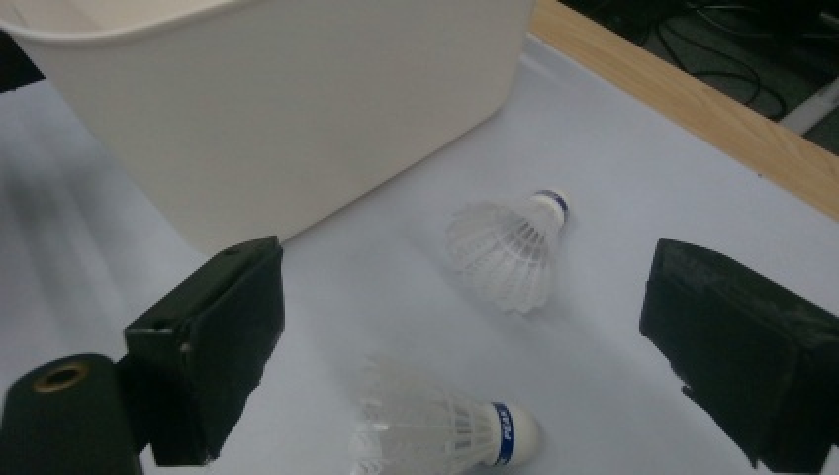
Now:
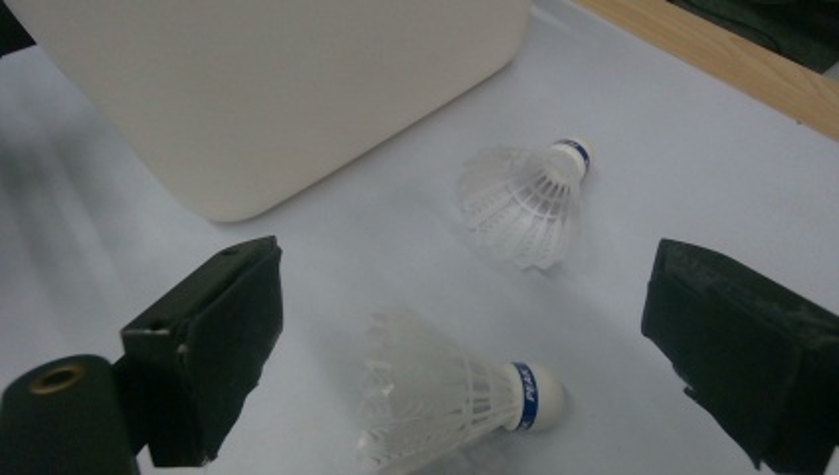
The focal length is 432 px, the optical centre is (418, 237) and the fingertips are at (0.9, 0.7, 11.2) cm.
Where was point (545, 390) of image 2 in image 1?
[521, 429]
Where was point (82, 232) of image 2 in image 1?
[92, 265]
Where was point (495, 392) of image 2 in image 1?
[476, 432]
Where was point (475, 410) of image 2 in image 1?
[457, 448]
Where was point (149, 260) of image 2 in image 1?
[154, 293]
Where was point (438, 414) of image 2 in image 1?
[423, 451]
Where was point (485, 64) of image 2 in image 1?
[476, 115]
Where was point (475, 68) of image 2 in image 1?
[466, 119]
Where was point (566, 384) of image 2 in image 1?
[542, 422]
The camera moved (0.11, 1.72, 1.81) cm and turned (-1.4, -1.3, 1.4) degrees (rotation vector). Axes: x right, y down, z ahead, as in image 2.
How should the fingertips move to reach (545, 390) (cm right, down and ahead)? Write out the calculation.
In image 1: (521, 429)
Lens distortion: small
With the camera's turn undone = (521, 429) rotated by (1.4, 1.3, -1.4) degrees = (535, 415)
Disparity in y = 415 - 390 = 25 px
Pixels from centre = 415 - 237 = 178 px
Depth = (focal length · move down - pixels from centre · move ahead) / disparity = (432 · 1.72 - 178 · 1.81) / 25 = (743.04 - 322.18) / 25 = 420.86 / 25 = 16.8 cm
Right of the camera = (x - centre x) · depth / focal length = (545 - 418) · 16.8 / 432 = 4.9 cm
Down from the camera = (y - centre y) · depth / focal length = (390 - 237) · 16.8 / 432 = 6.0 cm
Offset = (right, down, depth) - fingertips = (4.9, 6.0, 16.8) - (0.9, 0.7, 11.2) = (4.0, 5.3, 5.6) cm
Between the fingers? no
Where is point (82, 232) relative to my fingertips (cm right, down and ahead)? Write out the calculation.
In image 1: (92, 265)
Lens distortion: small
With the camera's turn undone = (92, 265) rotated by (1.4, 1.3, -1.4) degrees = (108, 262)
Disparity in y = 262 - 232 = 30 px
Pixels from centre = 262 - 237 = 25 px
Depth = (focal length · move down - pixels from centre · move ahead) / disparity = (432 · 1.72 - 25 · 1.81) / 30 = (743.04 - 45.25) / 30 = 697.79 / 30 = 23.3 cm
Right of the camera ≈ -18.4 cm
Down from the camera ≈ -0.2 cm
Offset = (right, down, depth) - fingertips = (-18.4, -0.2, 23.3) - (0.9, 0.7, 11.2) = (-19.3, -0.9, 12.1) cm
Between the fingers? no
